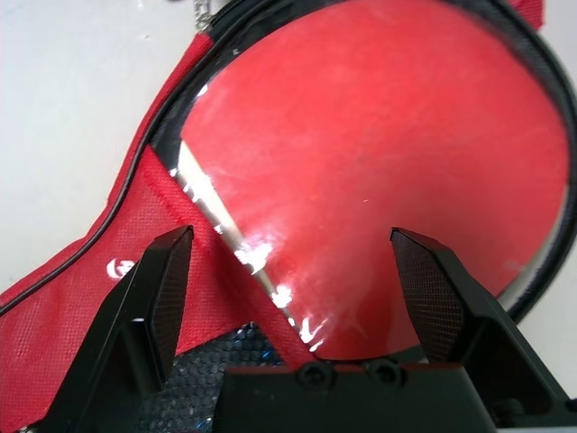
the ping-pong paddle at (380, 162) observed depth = 6.1 inches
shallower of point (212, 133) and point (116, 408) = point (116, 408)
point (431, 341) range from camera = 3.9 inches
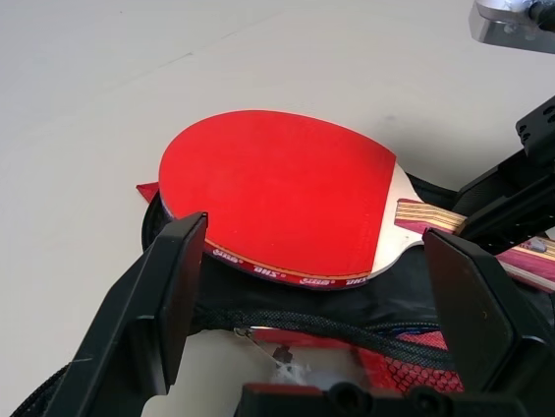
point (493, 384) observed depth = 3.3 inches
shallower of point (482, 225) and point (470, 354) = point (470, 354)
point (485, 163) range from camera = 12.1 inches
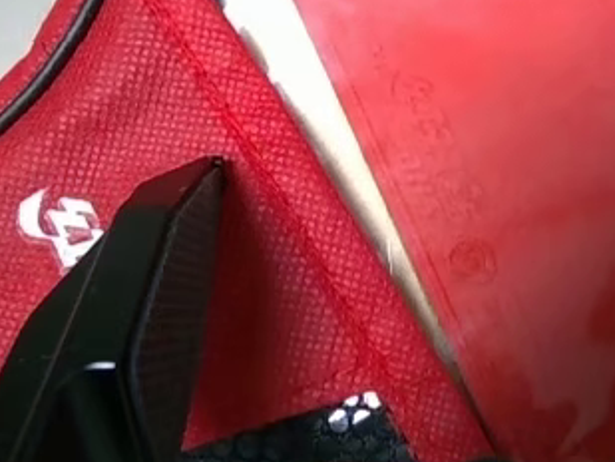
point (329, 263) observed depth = 5.1 inches
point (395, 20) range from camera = 5.0 inches
